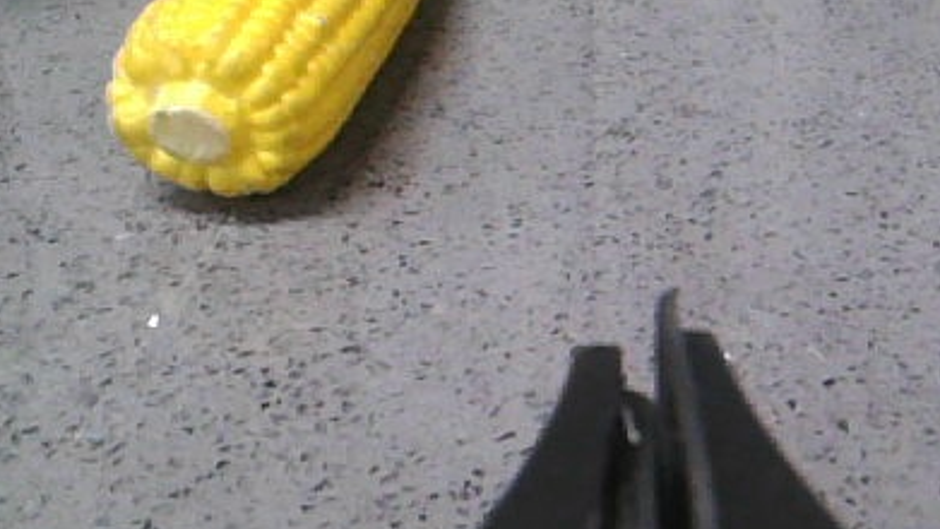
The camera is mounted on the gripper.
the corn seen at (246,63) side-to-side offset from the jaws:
Left 8.7 centimetres.
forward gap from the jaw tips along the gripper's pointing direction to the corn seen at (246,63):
14.5 centimetres.
